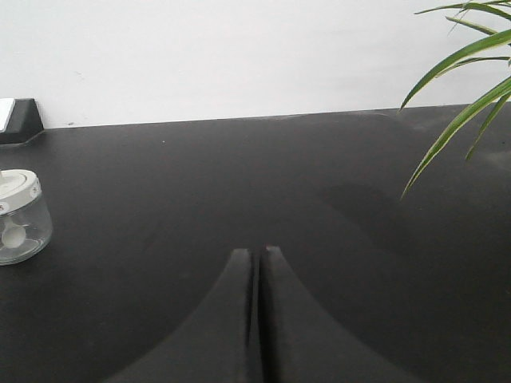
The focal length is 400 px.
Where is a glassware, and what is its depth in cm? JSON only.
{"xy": [20, 216], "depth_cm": 40.0}
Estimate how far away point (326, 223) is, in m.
0.433
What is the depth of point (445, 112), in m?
0.807
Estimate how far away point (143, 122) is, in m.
0.847
